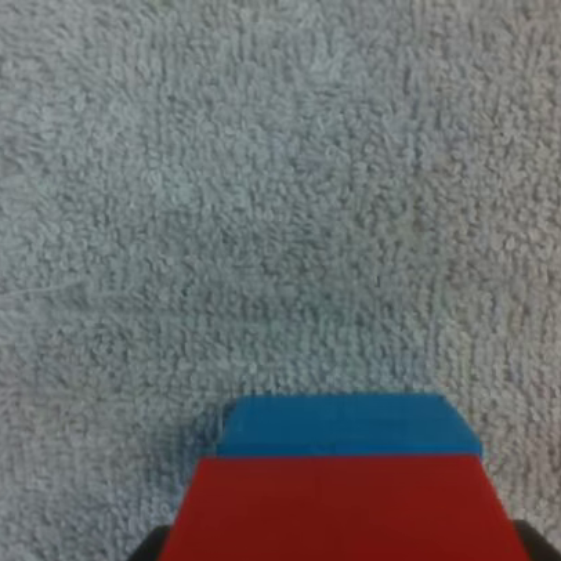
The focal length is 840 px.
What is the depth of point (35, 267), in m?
0.161
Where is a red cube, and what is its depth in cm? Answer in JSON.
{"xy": [344, 553], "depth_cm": 9.3}
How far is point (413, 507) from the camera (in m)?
0.104
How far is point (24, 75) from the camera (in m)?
0.158
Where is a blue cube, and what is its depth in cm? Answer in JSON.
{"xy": [347, 424], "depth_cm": 13.3}
